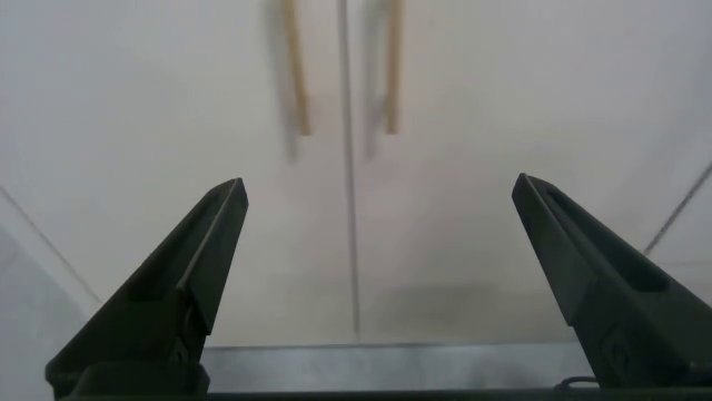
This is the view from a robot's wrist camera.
viewer distance to the door handles seen at (295, 67): 293mm
point (562, 155) camera range: 386mm
camera depth of point (272, 383): 733mm
farther from lens, point (363, 43) or point (433, 154): Point (433, 154)
point (274, 289) distance from lens: 540mm
point (562, 155) / point (363, 43) distance: 245mm
